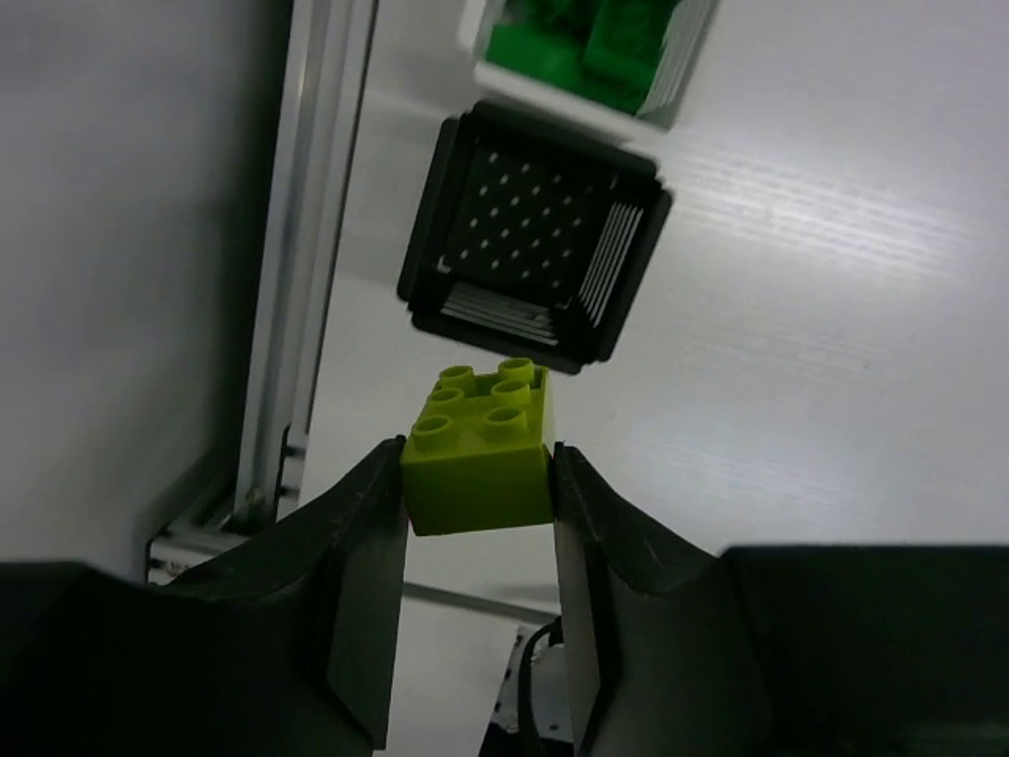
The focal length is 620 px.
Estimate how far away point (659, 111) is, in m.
0.235
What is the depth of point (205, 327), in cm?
40.0
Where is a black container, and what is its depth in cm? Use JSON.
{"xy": [541, 220], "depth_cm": 32.3}
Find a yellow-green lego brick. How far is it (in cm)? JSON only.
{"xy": [475, 464], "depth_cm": 12.8}
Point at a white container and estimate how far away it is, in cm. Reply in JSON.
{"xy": [579, 117], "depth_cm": 21.0}
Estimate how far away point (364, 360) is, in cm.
35.0
